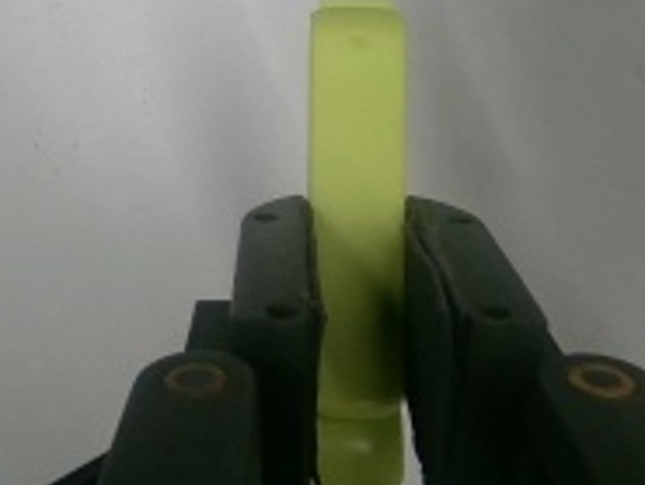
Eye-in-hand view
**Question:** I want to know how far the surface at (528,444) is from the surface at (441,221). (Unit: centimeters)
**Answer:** 3.1 cm.

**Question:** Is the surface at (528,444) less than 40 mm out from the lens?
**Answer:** No.

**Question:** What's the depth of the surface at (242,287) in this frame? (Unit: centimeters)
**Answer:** 8.0 cm.

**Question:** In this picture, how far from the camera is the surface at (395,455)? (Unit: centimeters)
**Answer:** 9.5 cm.

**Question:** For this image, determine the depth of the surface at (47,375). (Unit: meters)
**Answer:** 0.156 m.

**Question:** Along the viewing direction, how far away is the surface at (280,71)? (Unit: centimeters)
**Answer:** 15.0 cm.

